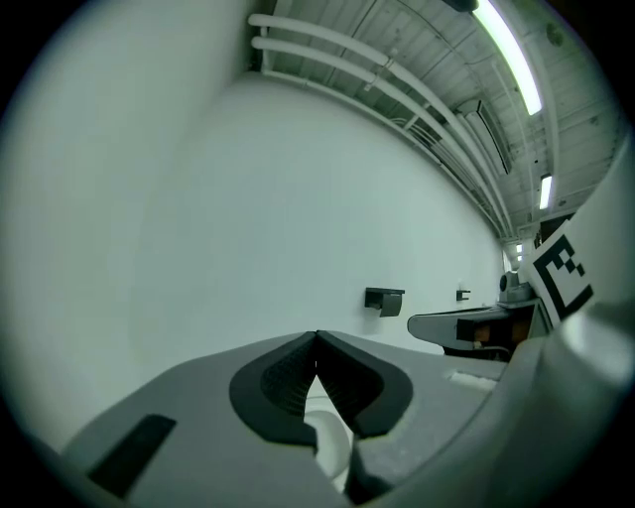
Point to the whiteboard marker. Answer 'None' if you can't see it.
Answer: None
Find a plain white wall. Give the pixel, then the depth in cm. Answer 'None' if you can't see it.
Answer: column 299, row 199, 68.4 centimetres
